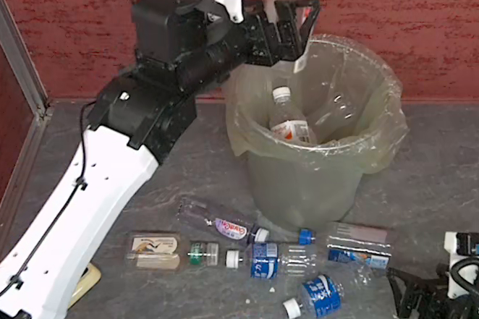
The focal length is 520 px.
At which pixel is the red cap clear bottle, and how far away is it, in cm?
(334, 109), 97.2 cm
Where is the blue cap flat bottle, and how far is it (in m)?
(370, 244), 0.996 m
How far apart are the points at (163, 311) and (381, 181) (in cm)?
51.2
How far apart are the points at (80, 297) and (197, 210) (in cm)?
26.1
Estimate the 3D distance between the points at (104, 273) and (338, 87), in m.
0.56
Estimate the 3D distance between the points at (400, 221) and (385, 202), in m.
0.05
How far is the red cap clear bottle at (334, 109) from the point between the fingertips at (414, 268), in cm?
31.9
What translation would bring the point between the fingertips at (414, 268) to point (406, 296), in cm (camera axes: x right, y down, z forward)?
-3.7, 1.9, -9.3
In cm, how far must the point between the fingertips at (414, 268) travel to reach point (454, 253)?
11.3
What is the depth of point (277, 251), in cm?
92.6
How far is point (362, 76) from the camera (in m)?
0.94
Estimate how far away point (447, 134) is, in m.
1.18
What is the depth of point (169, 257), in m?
0.93
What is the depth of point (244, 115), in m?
0.83
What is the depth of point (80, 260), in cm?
47.2
